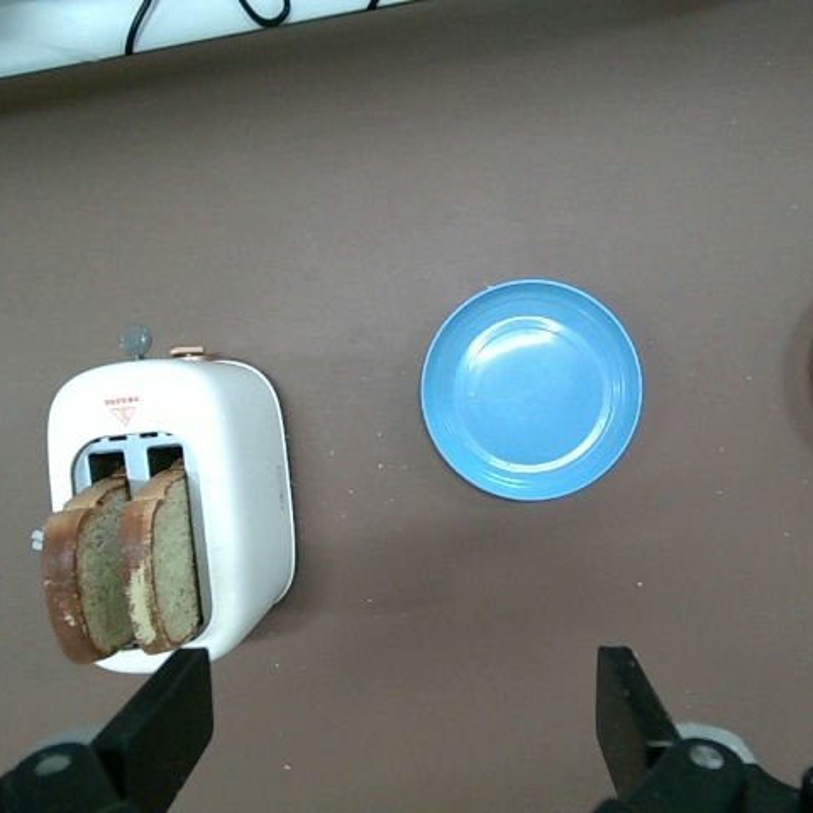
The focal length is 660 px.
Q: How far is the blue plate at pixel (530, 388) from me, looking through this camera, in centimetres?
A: ~60.6 cm
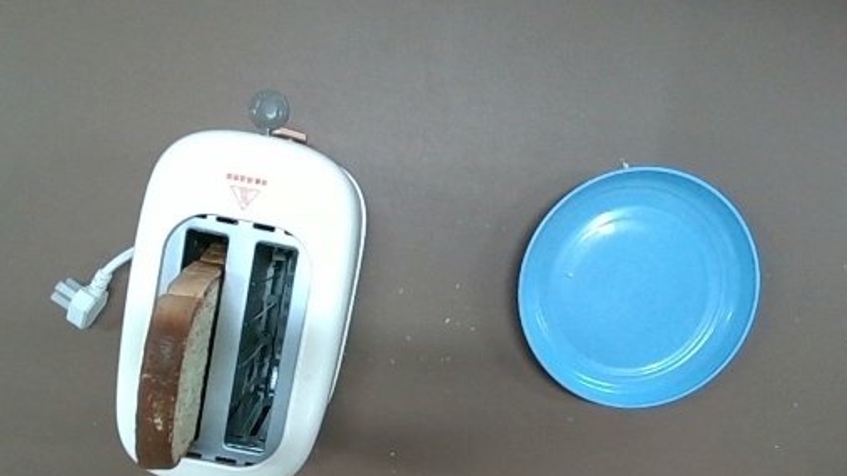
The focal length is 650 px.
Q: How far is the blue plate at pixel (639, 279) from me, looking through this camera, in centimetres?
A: ~54.2 cm
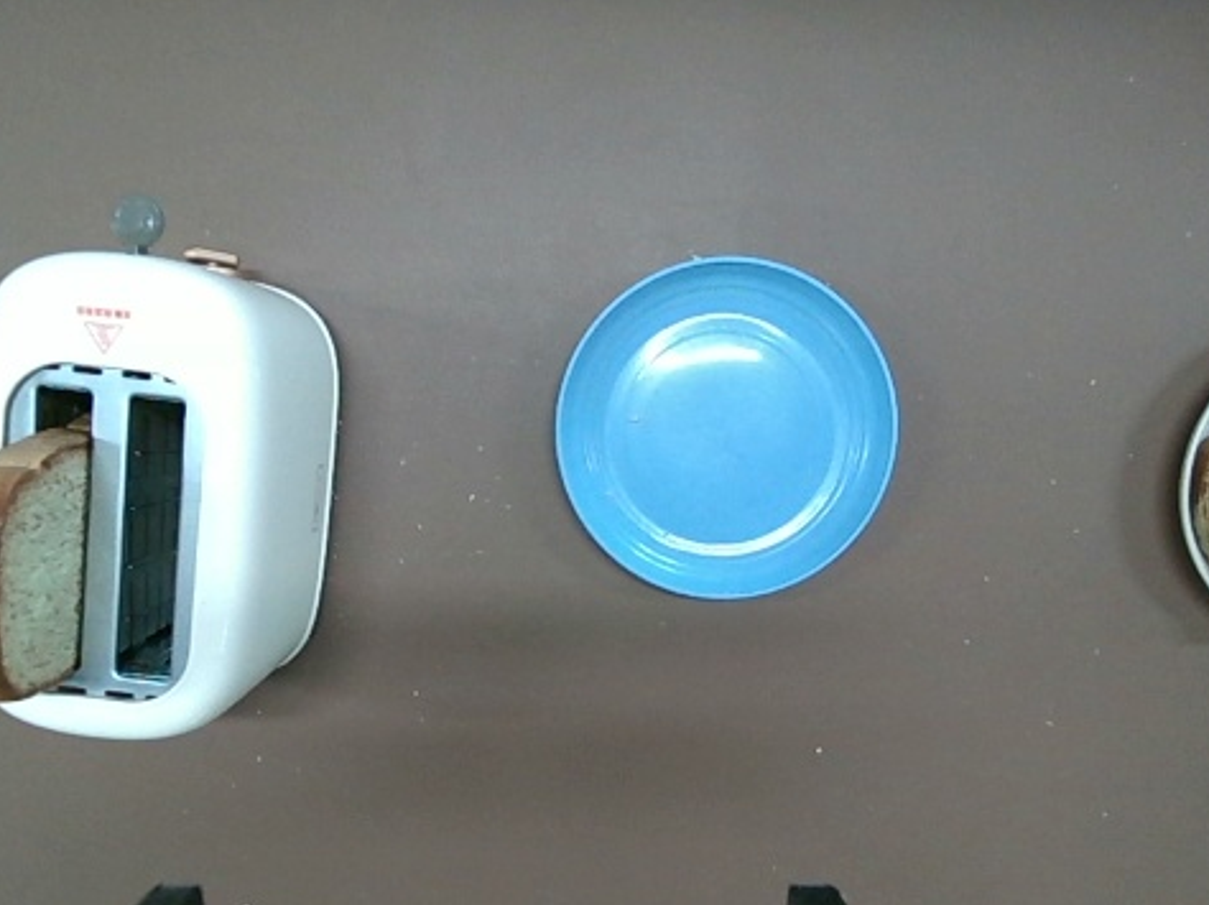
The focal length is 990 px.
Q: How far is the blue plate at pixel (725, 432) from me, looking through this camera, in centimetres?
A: ~59.0 cm
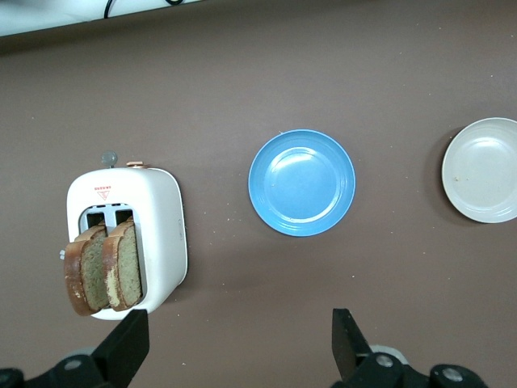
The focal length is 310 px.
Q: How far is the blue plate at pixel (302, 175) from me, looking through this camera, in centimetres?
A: ~59.6 cm
